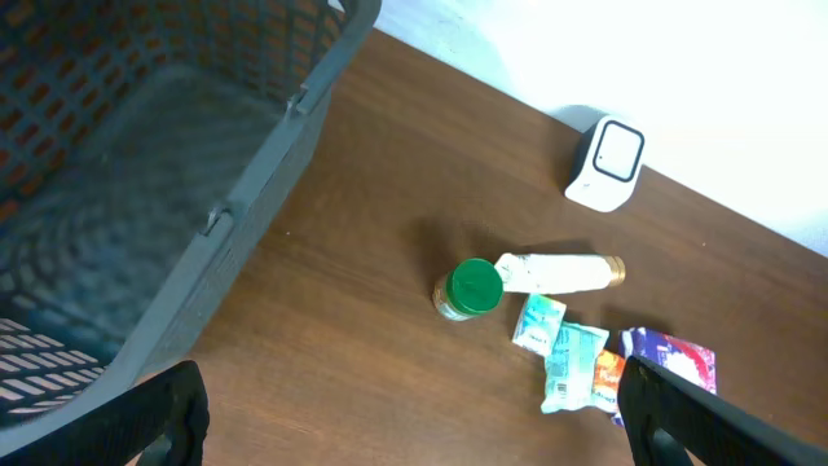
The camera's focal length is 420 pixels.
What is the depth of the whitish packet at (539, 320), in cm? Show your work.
Real size ≈ 7.7 cm
Opposite edges: (529, 350), (548, 297)
Size in the image = √((548 - 529)² + (350 - 297)²) = 56 px
Distance from the camera = focal length · real size / size in the image = 420 · 7.7 / 56 = 57.8 cm
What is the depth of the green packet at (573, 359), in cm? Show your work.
Real size ≈ 11.6 cm
Opposite edges: (562, 408), (582, 325)
Size in the image = √((582 - 562)² + (408 - 325)²) = 85 px
Distance from the camera = focal length · real size / size in the image = 420 · 11.6 / 85 = 57.3 cm
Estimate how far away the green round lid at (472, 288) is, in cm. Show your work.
Real size ≈ 6.8 cm
Opposite edges: (452, 302), (497, 272)
Size in the image = √((497 - 452)² + (302 - 272)²) = 54 px
Distance from the camera = focal length · real size / size in the image = 420 · 6.8 / 54 = 52.9 cm
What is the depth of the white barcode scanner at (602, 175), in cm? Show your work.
Real size ≈ 13.7 cm
Opposite edges: (592, 207), (621, 122)
Size in the image = √((621 - 592)² + (207 - 122)²) = 90 px
Distance from the camera = focal length · real size / size in the image = 420 · 13.7 / 90 = 63.9 cm
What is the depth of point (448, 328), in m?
0.57
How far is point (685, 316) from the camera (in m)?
0.68
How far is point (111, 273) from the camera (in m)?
0.46
